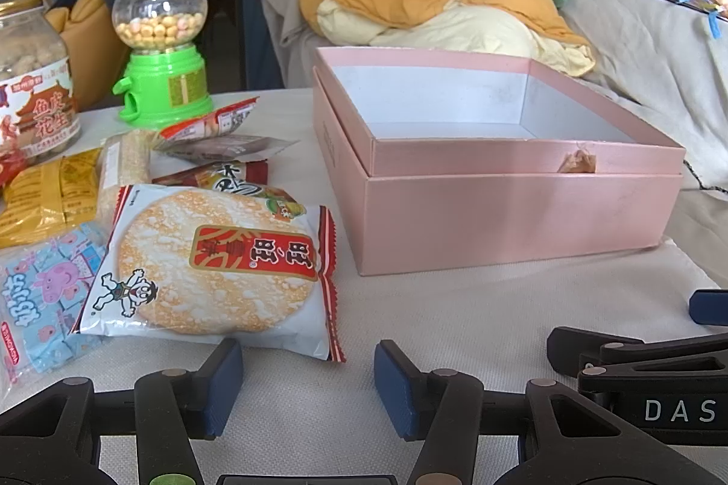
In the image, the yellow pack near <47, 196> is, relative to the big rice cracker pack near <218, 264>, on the left.
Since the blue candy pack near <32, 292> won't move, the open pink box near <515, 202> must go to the left in the image to meet it.
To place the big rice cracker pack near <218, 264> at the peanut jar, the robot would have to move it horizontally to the left in the image.
